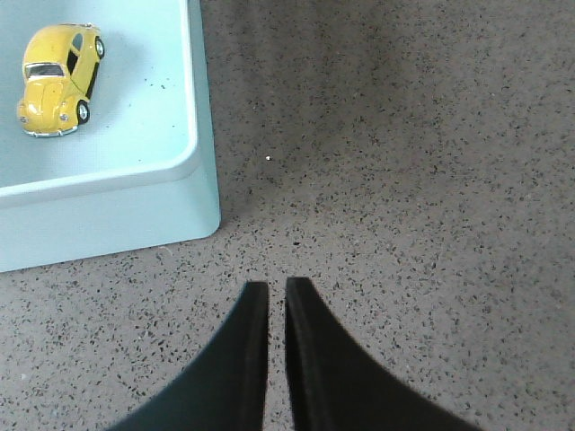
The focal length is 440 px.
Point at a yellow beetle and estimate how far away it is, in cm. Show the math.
Position in the image: (65, 53)
Edge pixels: (54, 134), (67, 25)
Size in the image = √((67 − 54)² + (134 − 25)²) = 110 px
Actual size ≈ 8.9 cm
Depth = focal length × actual size / size in the image = 440 × 8.9 / 110 = 35.6 cm
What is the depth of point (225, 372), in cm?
7.1
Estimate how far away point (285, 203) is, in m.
0.301
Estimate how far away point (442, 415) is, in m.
0.061
